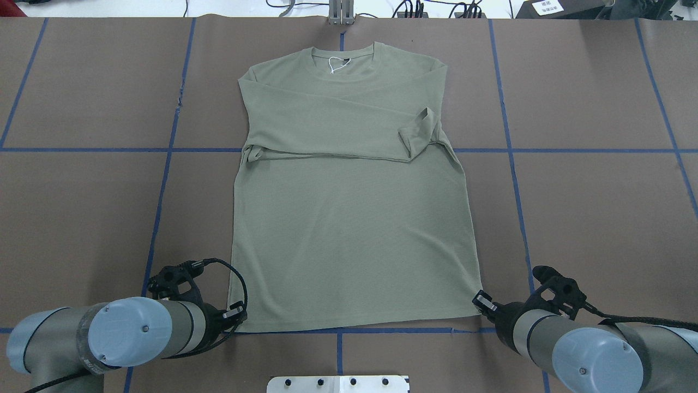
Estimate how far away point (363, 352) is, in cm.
74.3
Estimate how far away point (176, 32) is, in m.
1.022
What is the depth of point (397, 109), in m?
0.935
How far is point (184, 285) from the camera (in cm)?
78.7
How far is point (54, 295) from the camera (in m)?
0.770
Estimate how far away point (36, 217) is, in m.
0.830
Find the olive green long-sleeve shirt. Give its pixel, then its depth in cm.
(375, 225), 83.5 cm
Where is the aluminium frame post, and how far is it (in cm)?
(341, 12), 98.9 cm
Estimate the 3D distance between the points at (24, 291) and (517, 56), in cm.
124.9
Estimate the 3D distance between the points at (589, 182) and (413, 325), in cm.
52.7
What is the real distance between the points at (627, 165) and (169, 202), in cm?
105.7
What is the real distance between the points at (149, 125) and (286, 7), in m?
0.576
